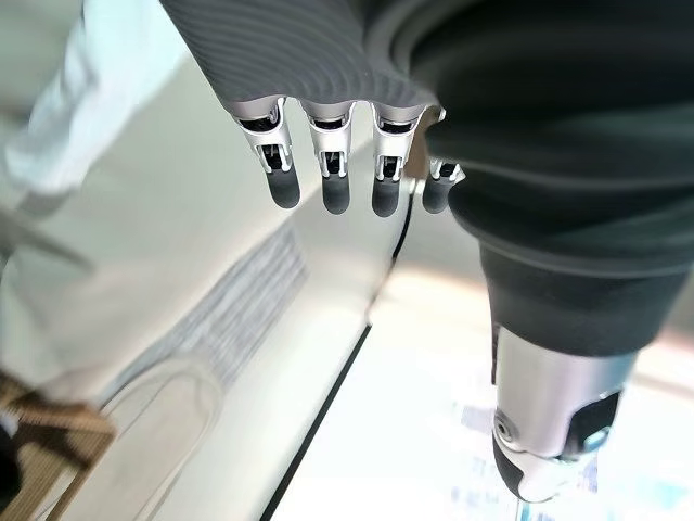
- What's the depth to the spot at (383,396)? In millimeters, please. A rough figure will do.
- 2155 mm
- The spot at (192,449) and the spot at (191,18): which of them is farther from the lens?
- the spot at (192,449)
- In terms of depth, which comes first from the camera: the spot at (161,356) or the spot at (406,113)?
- the spot at (406,113)
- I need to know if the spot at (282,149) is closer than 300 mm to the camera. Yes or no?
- yes
